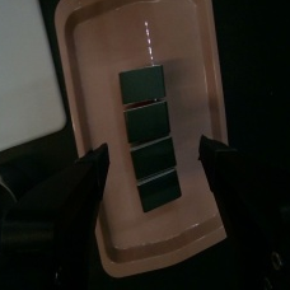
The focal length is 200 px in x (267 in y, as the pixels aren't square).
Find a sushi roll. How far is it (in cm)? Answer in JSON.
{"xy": [149, 136], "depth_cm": 17.6}
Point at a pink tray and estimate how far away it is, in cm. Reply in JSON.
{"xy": [134, 30], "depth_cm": 20.2}
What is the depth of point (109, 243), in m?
0.216
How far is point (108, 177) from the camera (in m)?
0.211
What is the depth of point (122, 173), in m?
0.213
